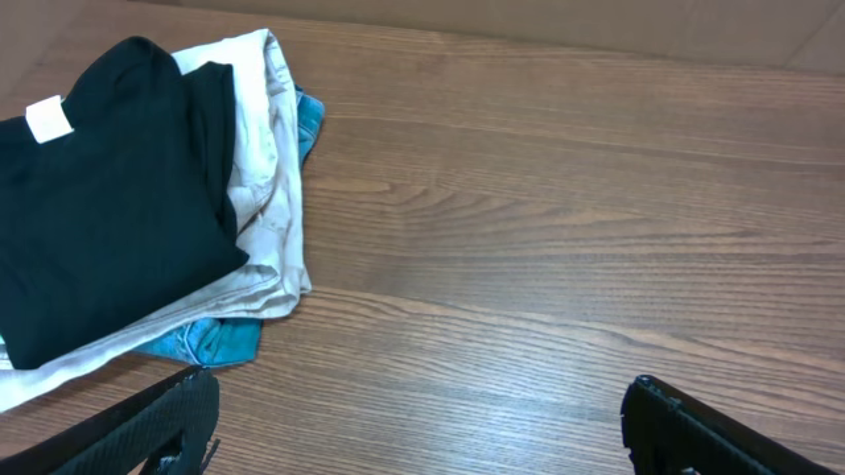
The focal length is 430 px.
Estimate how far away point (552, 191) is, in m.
0.446
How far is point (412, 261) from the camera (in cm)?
40.5
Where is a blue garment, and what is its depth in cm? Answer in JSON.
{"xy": [215, 342], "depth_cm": 33.2}
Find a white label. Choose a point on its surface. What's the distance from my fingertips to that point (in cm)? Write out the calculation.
Where the fingertips would meet: pixel (419, 390), depth ≈ 9.5 cm
White label: pixel (48, 123), depth ≈ 33.2 cm
Forward = object depth − fingertip depth = 33.2 − 9.5 = 23.7 cm
Right of the fingertips ≈ -29.4 cm
Down from the fingertips ≈ -12.4 cm
Total distance = √(forward² + right² + down²) = √(23.7² + (-29.4)² + (-12.4)²) = 39.7 cm
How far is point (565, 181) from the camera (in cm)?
45.3
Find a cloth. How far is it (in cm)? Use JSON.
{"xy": [115, 243], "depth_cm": 27.2}
